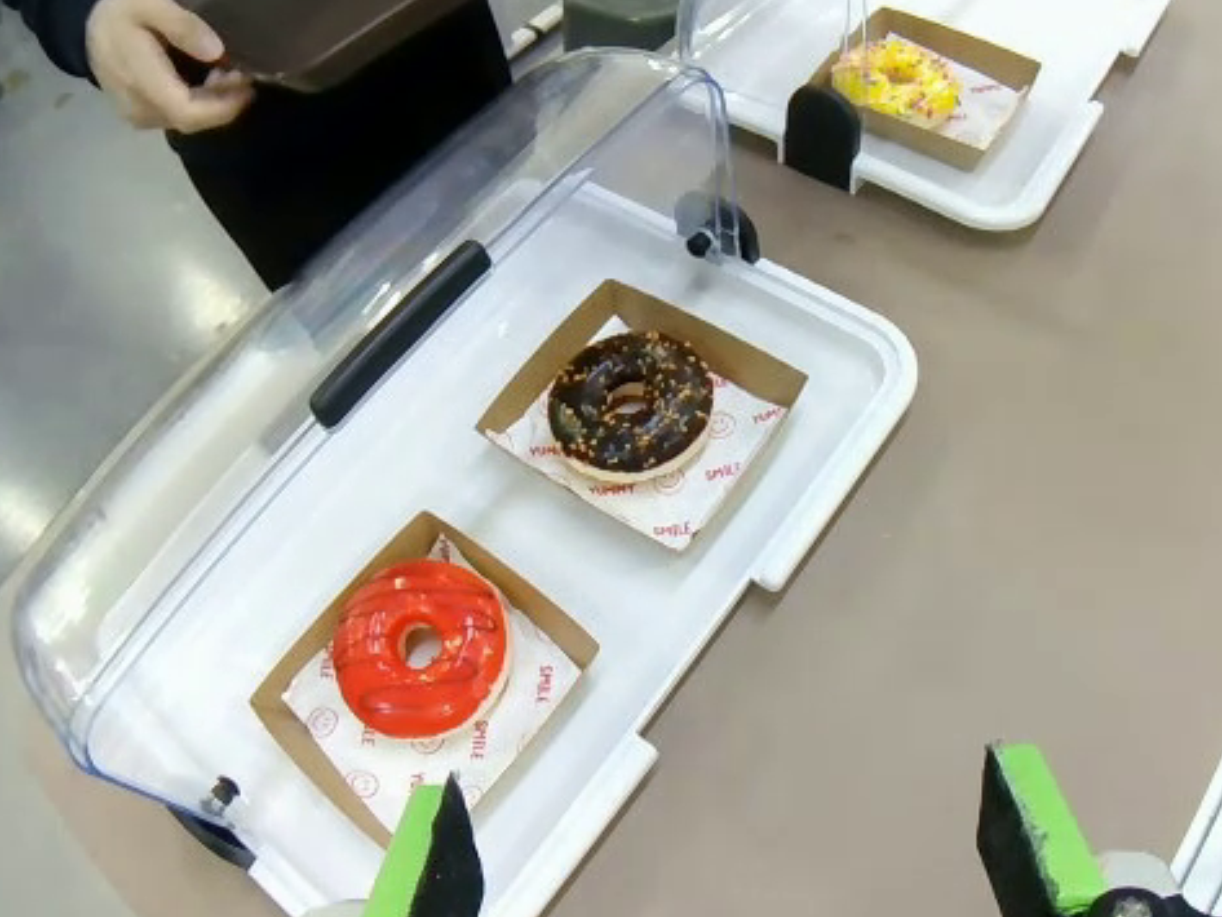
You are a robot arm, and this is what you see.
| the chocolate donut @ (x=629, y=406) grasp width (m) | 0.091 |
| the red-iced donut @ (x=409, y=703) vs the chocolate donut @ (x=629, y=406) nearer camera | red-iced donut |
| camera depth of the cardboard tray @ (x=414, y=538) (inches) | 19.1 |
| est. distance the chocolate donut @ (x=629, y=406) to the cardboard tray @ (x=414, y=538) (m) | 0.138 |
